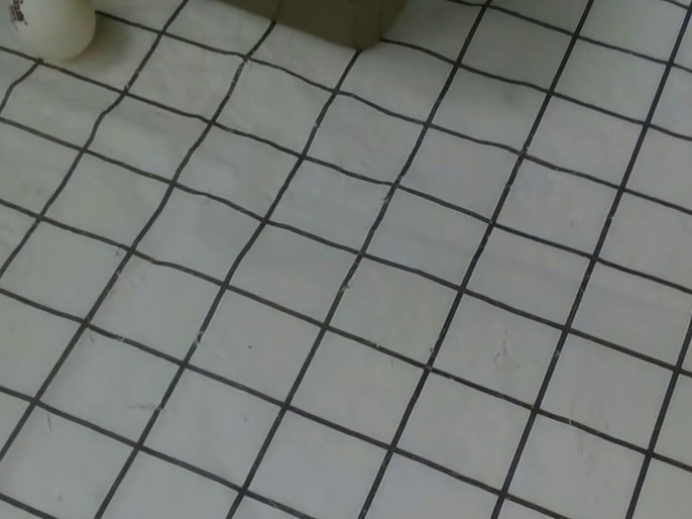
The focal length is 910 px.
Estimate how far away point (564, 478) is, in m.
0.368
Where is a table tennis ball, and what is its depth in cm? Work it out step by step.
Pixel: (63, 32)
Edge pixels: (14, 27), (95, 27)
Span in the image = 95 - 14 = 81 px
True span ≈ 3.7 cm
Depth = focal length · true span / span in the image = 910 · 3.7 / 81 = 41.6 cm
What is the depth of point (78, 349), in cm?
39.3
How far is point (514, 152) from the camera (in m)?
0.434
